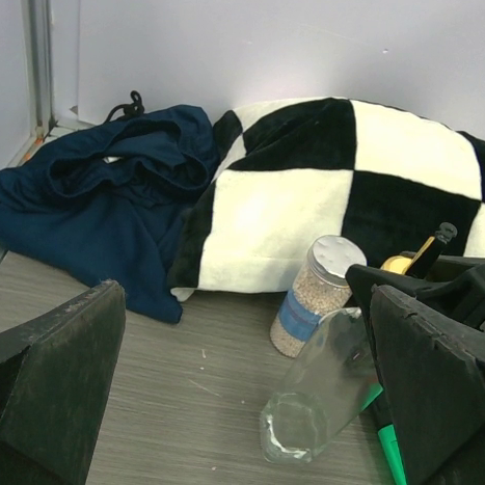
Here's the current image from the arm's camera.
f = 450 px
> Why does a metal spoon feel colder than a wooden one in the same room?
Metal conducts heat away from your hand faster than wood does.
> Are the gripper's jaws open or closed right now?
Open
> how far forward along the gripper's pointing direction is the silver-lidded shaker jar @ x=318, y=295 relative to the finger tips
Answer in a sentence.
The axial distance from the jaws to the silver-lidded shaker jar @ x=318, y=295 is 6.2 inches.
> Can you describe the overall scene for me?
A gripper with two dark jaws is looking over a grey wood-grain surface. A shaker jar and a clear container are on the right, next to some black, yellow and green items. Behind them are a bunched dark blue cloth and a black-and-white checkered fabric against a pale wall.
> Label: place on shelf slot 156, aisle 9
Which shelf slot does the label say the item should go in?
Slot 156
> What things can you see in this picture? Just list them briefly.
Dark blue cloth, black-and-white checkered fabric, shaker jar, clear glass or bottle, green and black object, gripper jaws
